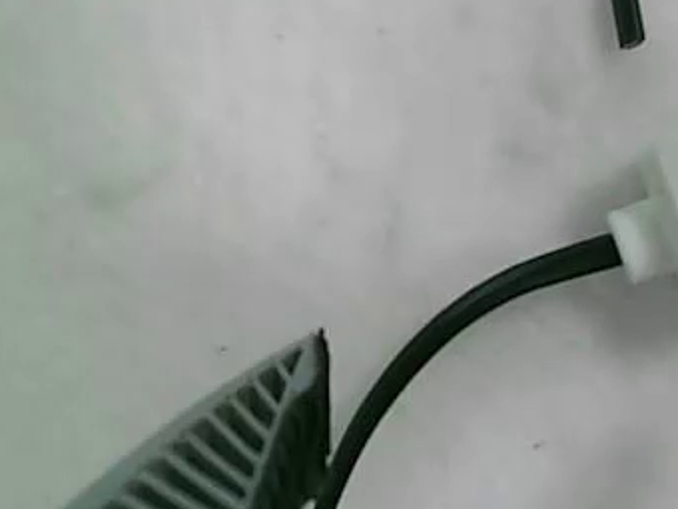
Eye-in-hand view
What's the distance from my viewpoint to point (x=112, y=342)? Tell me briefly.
About 6.4 inches.

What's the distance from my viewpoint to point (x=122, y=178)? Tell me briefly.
About 6.4 inches.

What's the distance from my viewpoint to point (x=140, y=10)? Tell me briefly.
About 6.3 inches.

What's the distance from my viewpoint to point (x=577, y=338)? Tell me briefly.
About 5.6 inches.

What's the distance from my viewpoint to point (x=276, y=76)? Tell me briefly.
About 6.1 inches.

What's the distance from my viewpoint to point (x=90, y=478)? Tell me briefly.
About 6.4 inches.

